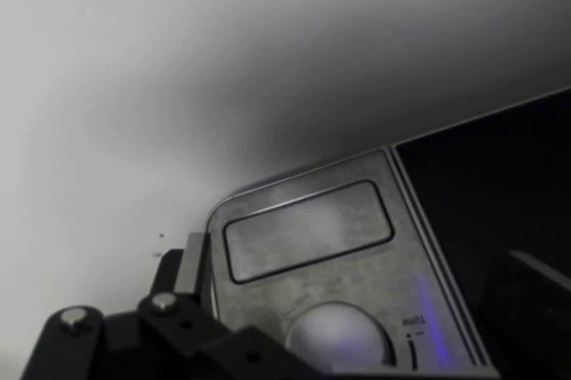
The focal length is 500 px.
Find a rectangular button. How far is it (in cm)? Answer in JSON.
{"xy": [308, 231], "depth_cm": 18.3}
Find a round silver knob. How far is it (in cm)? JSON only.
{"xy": [338, 335], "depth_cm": 14.9}
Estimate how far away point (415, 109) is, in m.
0.197
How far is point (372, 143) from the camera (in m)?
0.210
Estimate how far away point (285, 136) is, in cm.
19.9
